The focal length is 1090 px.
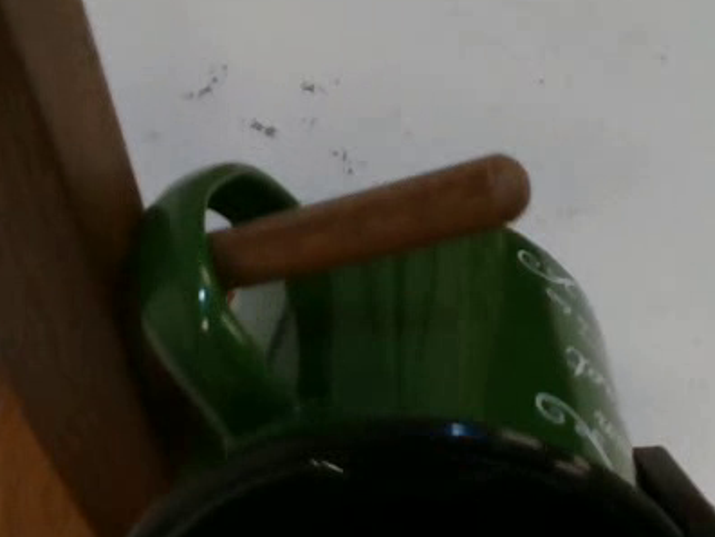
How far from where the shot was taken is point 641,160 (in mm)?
373

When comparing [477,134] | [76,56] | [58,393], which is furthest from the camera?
[477,134]

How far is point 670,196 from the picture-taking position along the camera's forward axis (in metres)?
0.364

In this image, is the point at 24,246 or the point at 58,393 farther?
the point at 58,393

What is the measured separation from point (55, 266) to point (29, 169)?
0.070 ft

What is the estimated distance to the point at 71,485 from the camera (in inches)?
8.56

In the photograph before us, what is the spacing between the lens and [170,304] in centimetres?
15.1

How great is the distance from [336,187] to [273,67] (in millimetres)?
58

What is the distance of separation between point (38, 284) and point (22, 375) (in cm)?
3.1

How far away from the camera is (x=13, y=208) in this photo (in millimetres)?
138

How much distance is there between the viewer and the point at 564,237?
1.162ft

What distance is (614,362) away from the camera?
1.076ft

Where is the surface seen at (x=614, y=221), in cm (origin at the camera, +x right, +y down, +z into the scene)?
(8.5, -1.6, 35.8)

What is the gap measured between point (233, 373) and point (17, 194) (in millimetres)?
35

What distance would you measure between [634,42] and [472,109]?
7.0 cm

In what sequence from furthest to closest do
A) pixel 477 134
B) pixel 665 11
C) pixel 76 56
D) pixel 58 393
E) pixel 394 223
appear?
pixel 665 11 → pixel 477 134 → pixel 58 393 → pixel 394 223 → pixel 76 56

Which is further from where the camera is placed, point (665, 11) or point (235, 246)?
point (665, 11)

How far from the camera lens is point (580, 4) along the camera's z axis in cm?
41.5

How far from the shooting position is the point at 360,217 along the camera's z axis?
5.93 inches

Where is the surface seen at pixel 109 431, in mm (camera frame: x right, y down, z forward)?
(-43, 28, 192)

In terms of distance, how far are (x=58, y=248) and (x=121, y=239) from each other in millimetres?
13

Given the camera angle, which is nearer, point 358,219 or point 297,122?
point 358,219

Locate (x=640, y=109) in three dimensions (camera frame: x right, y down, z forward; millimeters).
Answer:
(100, -57, 386)
